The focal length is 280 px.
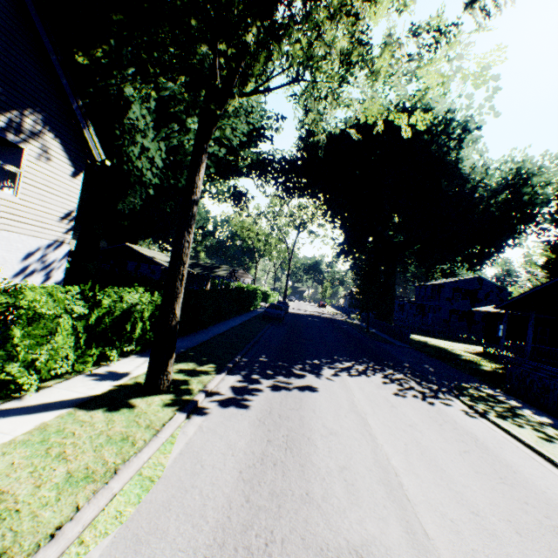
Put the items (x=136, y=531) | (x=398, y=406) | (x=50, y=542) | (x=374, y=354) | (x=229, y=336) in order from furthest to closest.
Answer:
(x=374, y=354)
(x=229, y=336)
(x=398, y=406)
(x=136, y=531)
(x=50, y=542)

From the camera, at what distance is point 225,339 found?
47.5 ft

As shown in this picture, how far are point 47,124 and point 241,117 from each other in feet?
64.1

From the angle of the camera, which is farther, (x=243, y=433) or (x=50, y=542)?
(x=243, y=433)

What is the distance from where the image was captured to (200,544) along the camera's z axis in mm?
3305

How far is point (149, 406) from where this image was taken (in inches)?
243

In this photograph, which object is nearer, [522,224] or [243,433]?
[243,433]

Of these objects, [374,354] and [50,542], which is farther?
[374,354]

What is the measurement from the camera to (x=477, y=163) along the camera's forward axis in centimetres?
2784

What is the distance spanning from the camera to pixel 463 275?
246 ft

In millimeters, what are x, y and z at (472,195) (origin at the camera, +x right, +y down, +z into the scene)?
(19230, -8291, 27781)

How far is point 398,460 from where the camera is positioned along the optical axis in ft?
19.1

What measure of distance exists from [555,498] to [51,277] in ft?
47.8

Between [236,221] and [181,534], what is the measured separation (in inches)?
2779

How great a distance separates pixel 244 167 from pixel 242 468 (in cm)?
3133

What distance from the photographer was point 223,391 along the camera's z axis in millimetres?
8023

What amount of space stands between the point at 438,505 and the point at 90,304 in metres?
8.52

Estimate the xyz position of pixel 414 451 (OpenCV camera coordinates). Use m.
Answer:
(3.07, 3.90, 6.32)

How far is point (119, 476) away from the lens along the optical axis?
4.01 metres

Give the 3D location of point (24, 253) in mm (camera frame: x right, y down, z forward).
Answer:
(-7857, -795, 8625)

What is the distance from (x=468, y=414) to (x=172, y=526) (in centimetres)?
988

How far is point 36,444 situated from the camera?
173 inches

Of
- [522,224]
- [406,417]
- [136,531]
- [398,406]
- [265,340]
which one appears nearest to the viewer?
[136,531]
